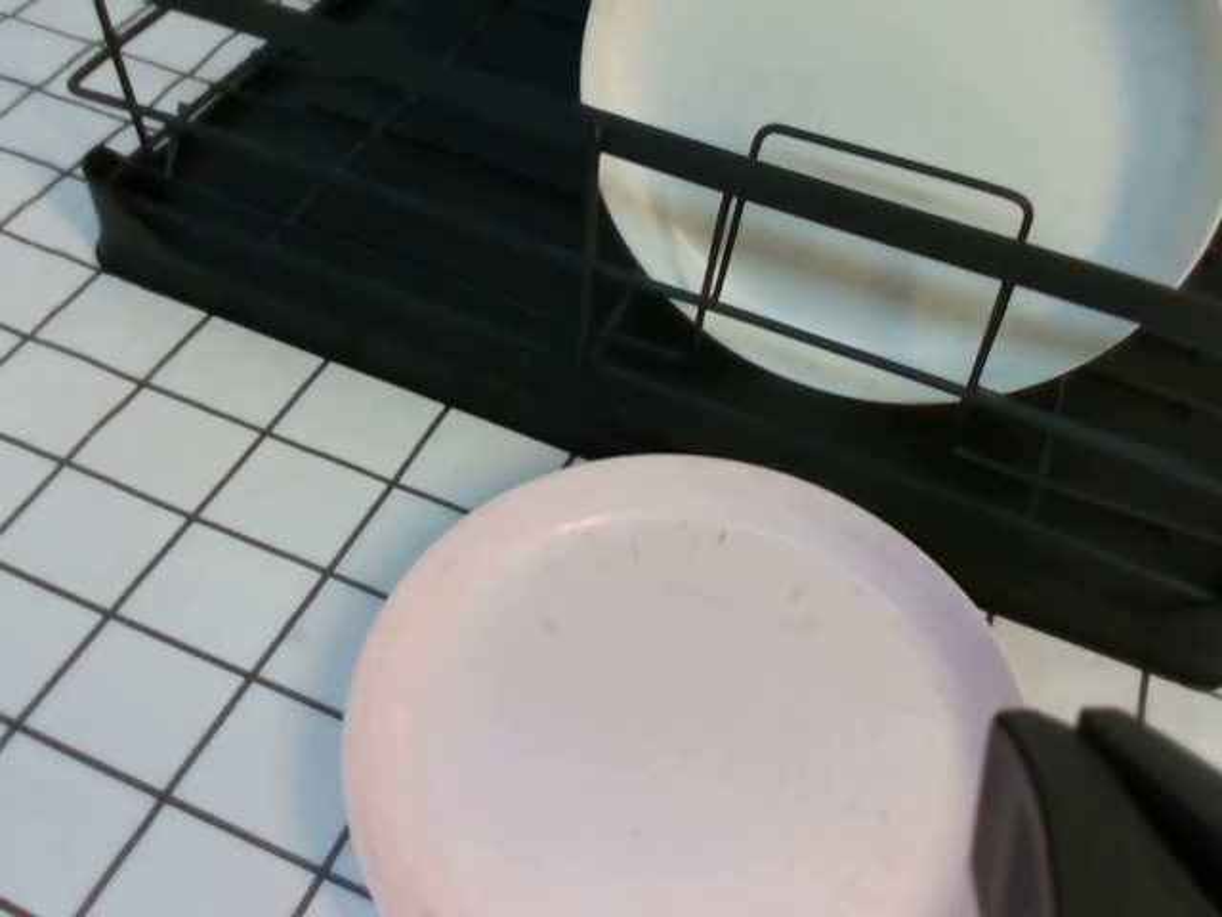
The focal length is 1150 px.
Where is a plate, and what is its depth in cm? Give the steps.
Location: (669, 709)
Edge pixels: (354, 686), (1014, 686)
Size in the image = 1014 - 354 = 660 px
Physical size ≈ 20.1 cm
Depth = focal length * physical size / size in the image = 1150 * 20.1 / 660 = 35.0 cm
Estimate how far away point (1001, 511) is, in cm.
36.6
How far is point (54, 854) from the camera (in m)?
0.323
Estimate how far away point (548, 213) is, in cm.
47.9
